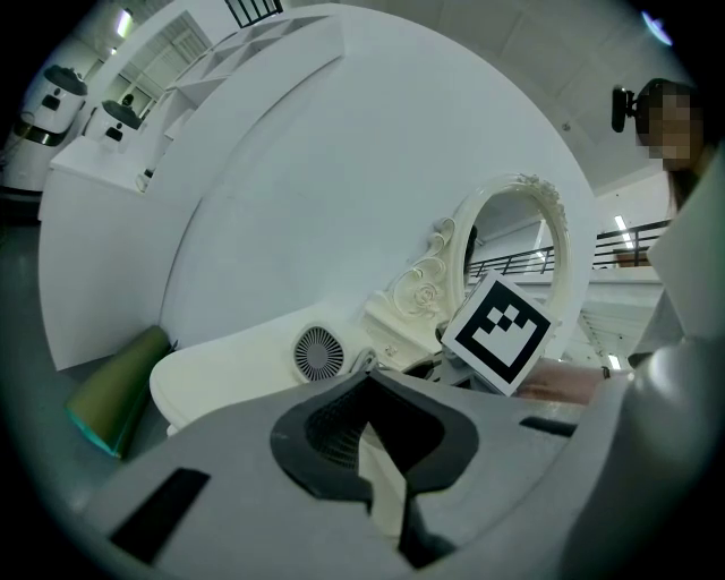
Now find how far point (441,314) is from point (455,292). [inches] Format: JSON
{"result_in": 2.9}

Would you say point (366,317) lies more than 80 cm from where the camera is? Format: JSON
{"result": false}

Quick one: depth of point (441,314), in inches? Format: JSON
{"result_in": 18.0}

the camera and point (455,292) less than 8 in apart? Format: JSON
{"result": false}

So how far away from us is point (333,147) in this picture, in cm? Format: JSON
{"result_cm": 48.0}

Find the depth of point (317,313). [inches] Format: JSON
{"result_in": 16.2}

